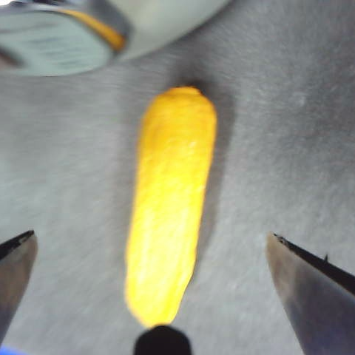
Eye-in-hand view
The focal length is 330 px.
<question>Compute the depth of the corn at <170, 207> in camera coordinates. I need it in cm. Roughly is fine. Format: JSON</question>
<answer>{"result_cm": 17}</answer>
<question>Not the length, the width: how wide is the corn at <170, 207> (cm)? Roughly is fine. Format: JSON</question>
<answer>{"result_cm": 4}</answer>
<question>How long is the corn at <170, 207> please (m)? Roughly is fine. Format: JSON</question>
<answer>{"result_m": 0.13}</answer>
